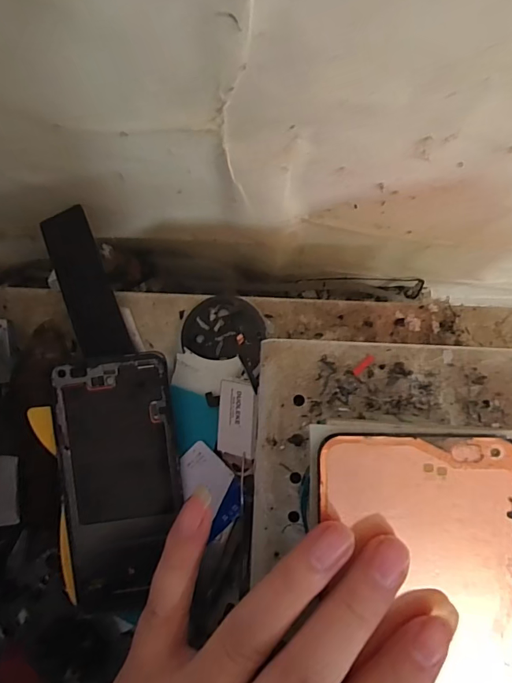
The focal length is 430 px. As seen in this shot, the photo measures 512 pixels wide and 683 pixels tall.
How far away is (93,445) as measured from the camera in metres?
0.27

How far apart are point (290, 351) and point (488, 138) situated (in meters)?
0.13

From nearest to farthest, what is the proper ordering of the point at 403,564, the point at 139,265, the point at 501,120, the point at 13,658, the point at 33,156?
the point at 403,564 → the point at 501,120 → the point at 33,156 → the point at 13,658 → the point at 139,265

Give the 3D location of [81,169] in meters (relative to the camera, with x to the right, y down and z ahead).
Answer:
(-0.103, -0.102, 0.255)

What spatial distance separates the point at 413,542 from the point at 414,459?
31 millimetres

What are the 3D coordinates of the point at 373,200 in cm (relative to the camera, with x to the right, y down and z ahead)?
(7.3, -8.8, 26.9)

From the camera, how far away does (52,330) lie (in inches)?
11.55

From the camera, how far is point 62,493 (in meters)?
0.28

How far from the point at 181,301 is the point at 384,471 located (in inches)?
7.63

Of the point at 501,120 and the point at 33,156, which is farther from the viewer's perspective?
the point at 33,156

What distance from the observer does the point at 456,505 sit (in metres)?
0.16

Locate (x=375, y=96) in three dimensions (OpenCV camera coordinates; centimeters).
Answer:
(4.7, -9.7, 17.0)

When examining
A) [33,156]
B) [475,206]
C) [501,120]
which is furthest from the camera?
[475,206]

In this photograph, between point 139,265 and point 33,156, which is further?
point 139,265

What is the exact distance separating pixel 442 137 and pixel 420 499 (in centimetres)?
15.8

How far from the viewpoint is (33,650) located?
0.969 ft

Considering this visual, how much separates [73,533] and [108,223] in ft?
0.77

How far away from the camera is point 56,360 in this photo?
28.6 cm

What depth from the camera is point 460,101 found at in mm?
171

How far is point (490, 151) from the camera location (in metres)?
0.20

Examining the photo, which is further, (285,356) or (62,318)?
(62,318)

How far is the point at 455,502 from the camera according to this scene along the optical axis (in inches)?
6.23

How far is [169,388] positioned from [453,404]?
0.17 meters
